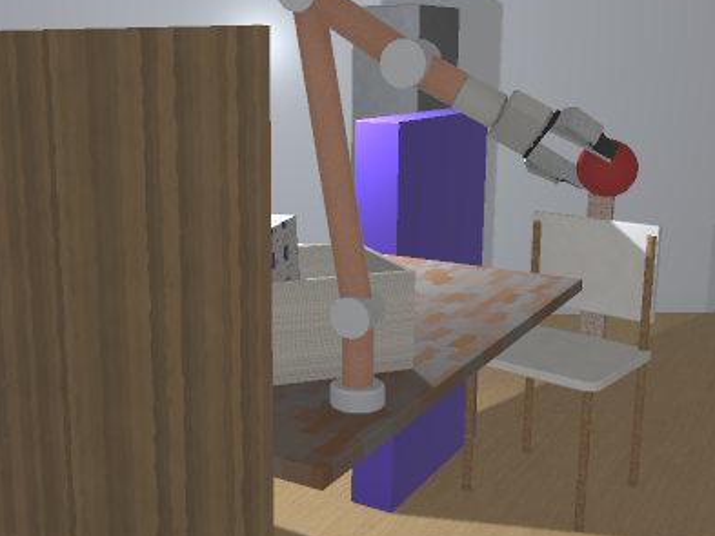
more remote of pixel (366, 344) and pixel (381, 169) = pixel (381, 169)
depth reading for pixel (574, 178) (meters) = 1.23
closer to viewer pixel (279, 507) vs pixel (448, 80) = pixel (448, 80)
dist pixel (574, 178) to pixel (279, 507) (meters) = 1.89
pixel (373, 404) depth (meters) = 1.37
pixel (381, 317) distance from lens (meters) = 1.38
